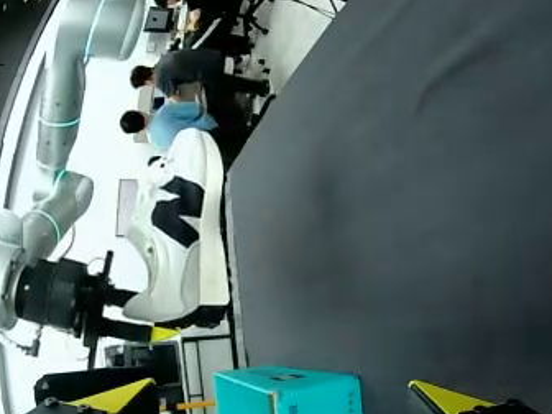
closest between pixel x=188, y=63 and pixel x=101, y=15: pixel x=101, y=15
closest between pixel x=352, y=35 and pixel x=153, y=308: pixel x=153, y=308
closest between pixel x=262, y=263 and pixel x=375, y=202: pixel x=375, y=202
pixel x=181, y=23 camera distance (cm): 353.6
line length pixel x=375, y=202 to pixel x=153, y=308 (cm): 35.3
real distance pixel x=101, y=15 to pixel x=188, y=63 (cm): 249.0
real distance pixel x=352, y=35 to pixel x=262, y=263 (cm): 61.5
